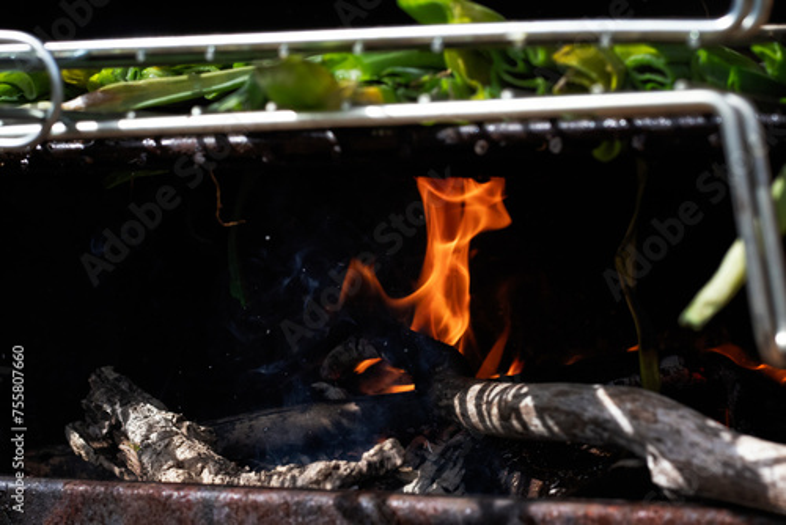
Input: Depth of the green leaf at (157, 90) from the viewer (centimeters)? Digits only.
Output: 56.9
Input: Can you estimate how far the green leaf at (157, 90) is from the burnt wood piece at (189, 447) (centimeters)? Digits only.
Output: 22.4
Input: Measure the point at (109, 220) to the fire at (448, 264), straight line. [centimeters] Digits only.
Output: 25.6
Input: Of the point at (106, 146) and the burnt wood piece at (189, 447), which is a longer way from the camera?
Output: burnt wood piece at (189, 447)
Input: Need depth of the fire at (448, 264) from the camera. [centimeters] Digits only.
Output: 72.4
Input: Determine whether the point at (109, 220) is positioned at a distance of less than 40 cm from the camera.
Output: No
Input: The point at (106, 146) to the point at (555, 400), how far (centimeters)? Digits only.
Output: 28.2
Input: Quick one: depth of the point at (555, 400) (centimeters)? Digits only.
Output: 56.2
